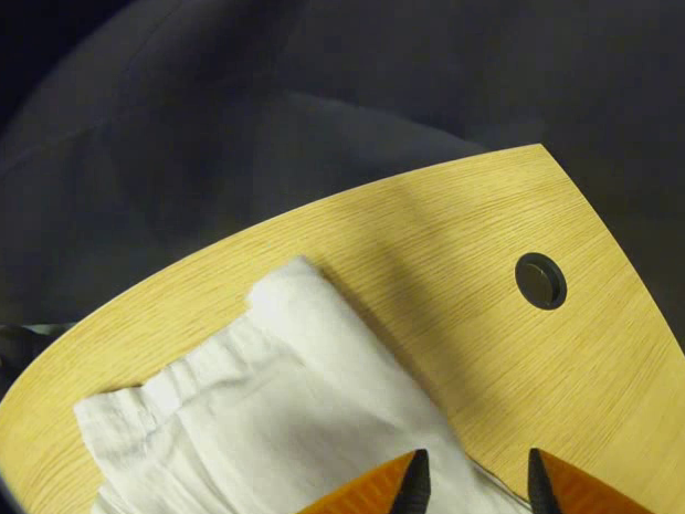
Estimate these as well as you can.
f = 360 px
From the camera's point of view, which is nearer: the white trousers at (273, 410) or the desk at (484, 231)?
the white trousers

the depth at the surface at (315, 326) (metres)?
0.226 metres

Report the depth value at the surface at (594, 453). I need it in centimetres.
19.0 centimetres

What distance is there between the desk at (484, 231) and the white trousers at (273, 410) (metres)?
0.234 metres

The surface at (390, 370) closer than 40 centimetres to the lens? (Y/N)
Y

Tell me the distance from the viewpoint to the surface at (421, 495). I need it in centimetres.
10.2 centimetres

